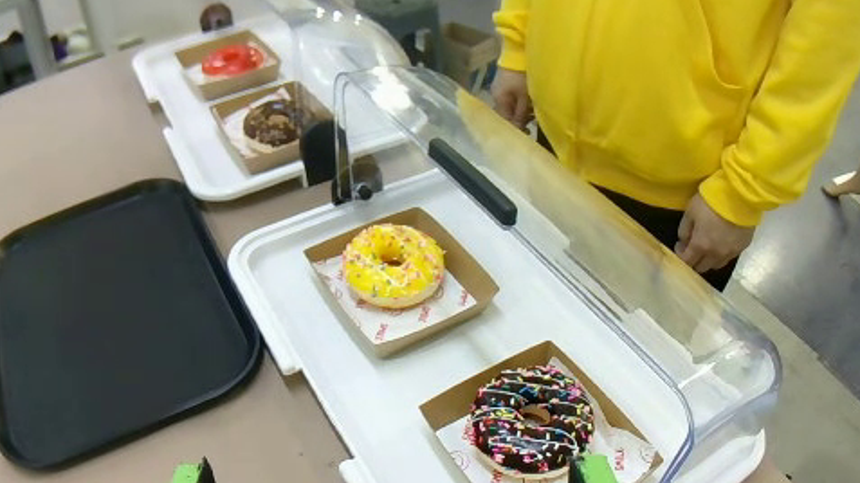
How wide should I open the fingers to get around the donut at (530, 417), in cm? No need to be exact. Best guess: 9 centimetres.
distance from the small square brown cardboard holder at (466, 271) to the black tray at (118, 325), in cm? No need to be exact. Close to 34 centimetres.
Which sits closer to the camera, the black tray at (118, 325) or the donut at (530, 417), in this frame? The closer one is the donut.
